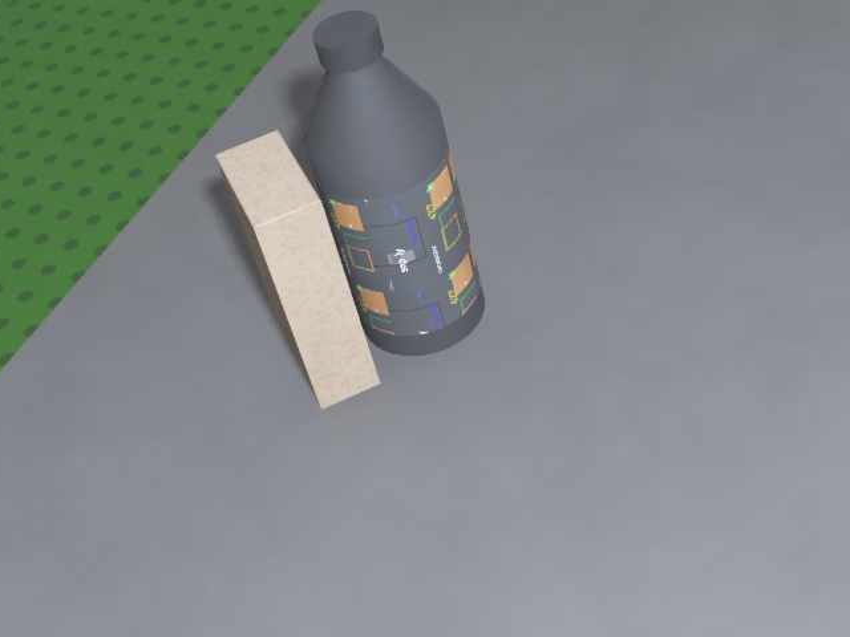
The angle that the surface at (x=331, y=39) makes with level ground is 0°.
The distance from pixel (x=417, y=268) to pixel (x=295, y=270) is 66 millimeters.
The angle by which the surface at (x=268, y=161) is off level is 0°.
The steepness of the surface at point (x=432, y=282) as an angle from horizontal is 90°.
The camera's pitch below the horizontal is 43°.
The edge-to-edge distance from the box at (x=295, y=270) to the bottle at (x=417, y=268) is 6 millimeters.
